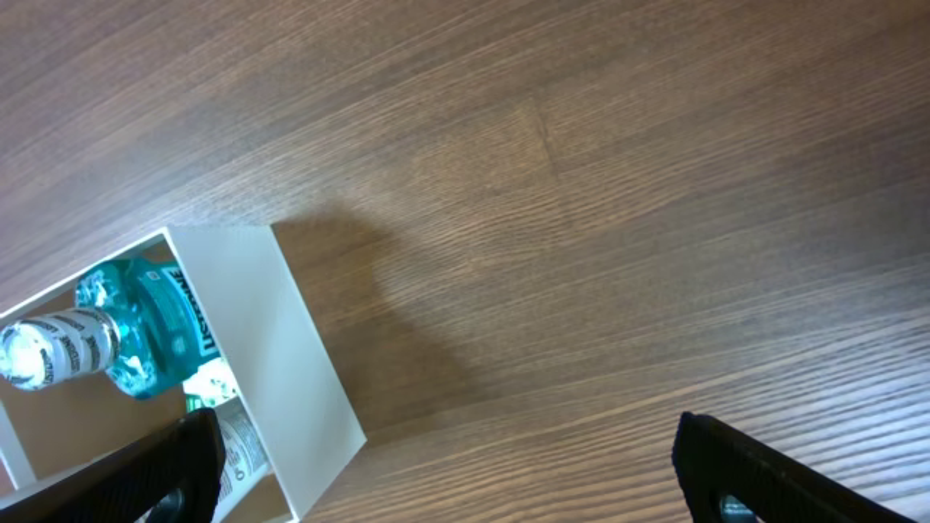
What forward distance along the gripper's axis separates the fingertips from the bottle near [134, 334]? 125mm
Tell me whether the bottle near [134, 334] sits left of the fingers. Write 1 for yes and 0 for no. 1
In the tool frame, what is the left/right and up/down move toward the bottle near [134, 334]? left 165mm; down 61mm
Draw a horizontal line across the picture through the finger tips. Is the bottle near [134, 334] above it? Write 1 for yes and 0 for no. 1
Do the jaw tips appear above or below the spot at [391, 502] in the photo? above
